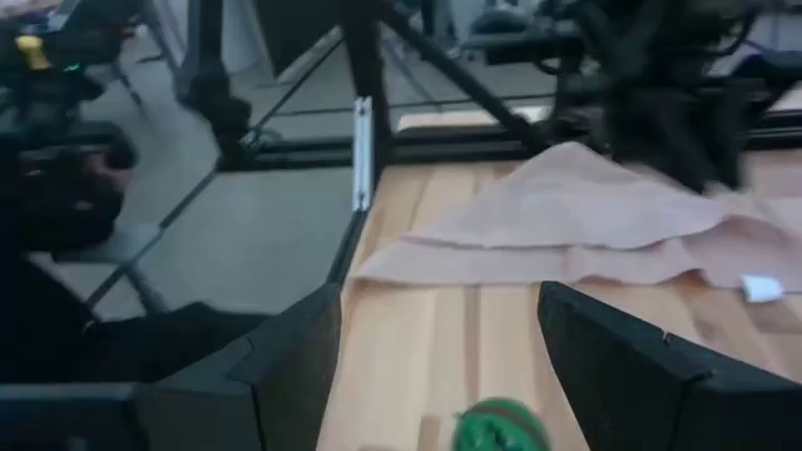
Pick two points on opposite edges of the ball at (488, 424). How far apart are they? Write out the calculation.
Physical span ≈ 5.1 cm
Opposite edges: (456, 424), (541, 424)
Span in the image = 541 - 456 = 85 px
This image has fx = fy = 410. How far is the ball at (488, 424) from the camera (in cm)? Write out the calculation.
Distance = focal length · physical span / span in the image = 410 · 5.1 / 85 = 24.6 cm
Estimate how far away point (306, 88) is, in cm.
354.7
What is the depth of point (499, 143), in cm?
59.1
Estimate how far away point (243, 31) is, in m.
3.637
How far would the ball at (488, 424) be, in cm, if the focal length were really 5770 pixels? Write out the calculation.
Distance = focal length · physical span / span in the image = 5770 · 5.1 / 85 = 346.2 cm
